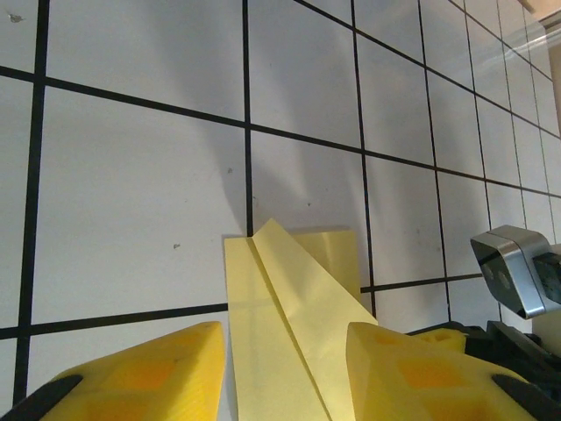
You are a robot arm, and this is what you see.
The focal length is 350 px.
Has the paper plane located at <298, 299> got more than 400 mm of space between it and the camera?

no

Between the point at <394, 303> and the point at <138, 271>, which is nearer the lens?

point at <138, 271>

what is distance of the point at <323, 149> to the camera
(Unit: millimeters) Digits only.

233

